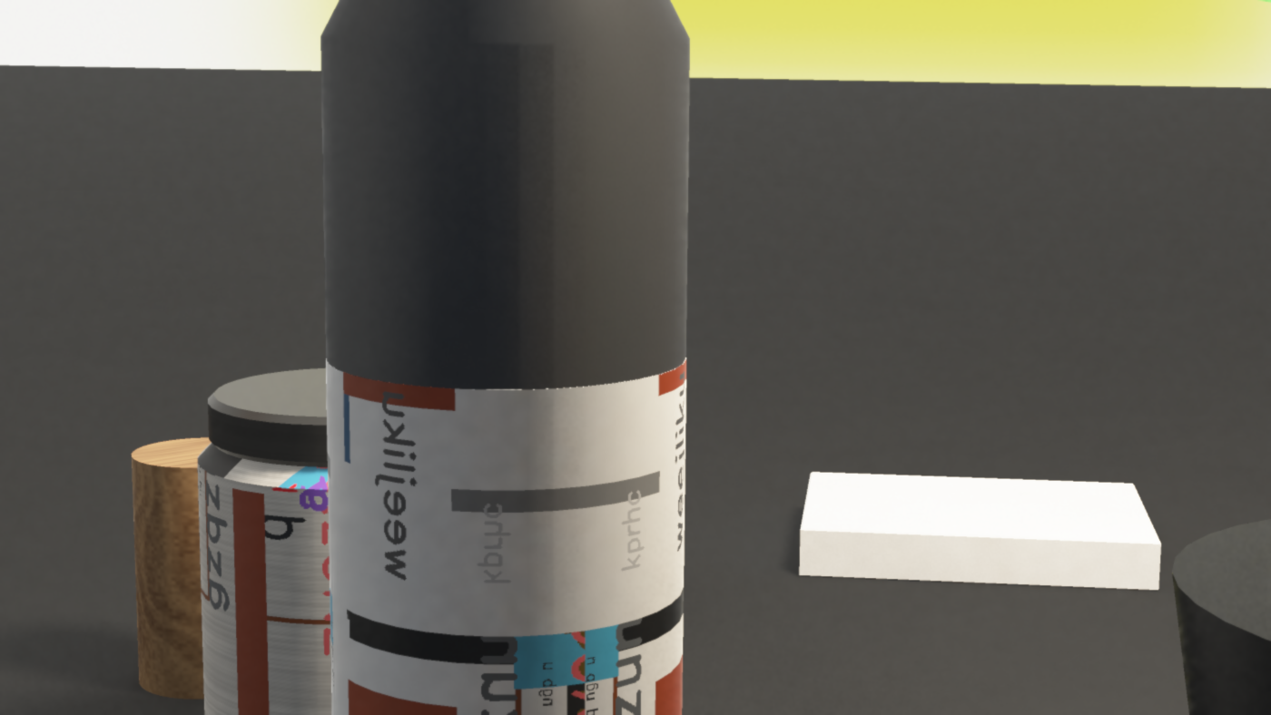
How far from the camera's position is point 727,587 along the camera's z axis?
0.876 meters

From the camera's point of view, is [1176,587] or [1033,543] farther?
[1033,543]

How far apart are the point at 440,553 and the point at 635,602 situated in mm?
48

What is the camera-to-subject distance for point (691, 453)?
3.679 ft

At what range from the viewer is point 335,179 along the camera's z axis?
0.495 meters

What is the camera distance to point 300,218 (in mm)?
2177

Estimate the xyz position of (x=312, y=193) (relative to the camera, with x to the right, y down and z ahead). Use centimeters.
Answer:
(-36.6, -18.6, 241.9)

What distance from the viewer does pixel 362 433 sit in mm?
496

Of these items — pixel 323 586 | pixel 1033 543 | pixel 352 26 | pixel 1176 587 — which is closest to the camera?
pixel 1176 587

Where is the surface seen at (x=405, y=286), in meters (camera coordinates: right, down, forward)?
(-0.052, -0.016, 0.482)

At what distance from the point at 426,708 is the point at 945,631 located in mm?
364

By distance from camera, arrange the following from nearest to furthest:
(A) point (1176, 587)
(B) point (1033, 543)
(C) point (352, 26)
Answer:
(A) point (1176, 587)
(C) point (352, 26)
(B) point (1033, 543)

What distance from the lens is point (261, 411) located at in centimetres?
61.7

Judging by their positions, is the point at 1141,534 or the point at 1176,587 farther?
the point at 1141,534

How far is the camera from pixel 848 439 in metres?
1.158

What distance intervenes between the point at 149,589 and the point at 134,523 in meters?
0.024

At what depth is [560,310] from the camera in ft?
1.575

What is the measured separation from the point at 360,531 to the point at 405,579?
0.017 metres

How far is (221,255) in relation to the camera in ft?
6.190

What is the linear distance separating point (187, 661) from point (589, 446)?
0.971 feet

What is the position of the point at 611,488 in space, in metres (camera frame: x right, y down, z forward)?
(-0.006, 0.030, 0.494)

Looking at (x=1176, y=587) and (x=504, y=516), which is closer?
(x=1176, y=587)

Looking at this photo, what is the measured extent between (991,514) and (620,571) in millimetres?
443
